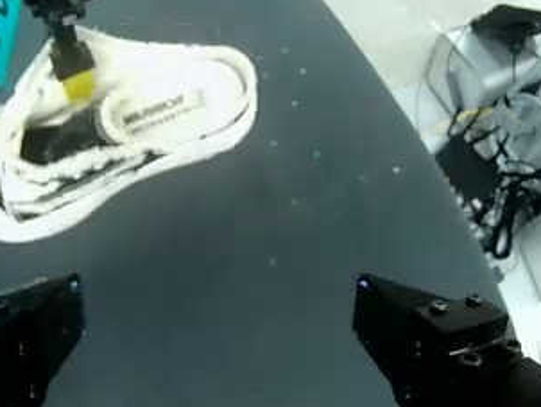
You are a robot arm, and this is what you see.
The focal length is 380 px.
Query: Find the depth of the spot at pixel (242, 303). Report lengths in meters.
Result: Estimated at 0.256 meters.
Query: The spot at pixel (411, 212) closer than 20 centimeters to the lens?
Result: nope
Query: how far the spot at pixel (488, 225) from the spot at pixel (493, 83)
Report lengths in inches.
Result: About 14.3 inches.
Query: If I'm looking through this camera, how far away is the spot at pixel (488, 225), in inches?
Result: Somewhere near 34.8 inches.
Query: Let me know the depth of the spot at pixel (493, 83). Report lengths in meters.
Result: 0.838 meters or so.
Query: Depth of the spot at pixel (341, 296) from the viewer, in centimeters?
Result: About 25.5 centimeters.
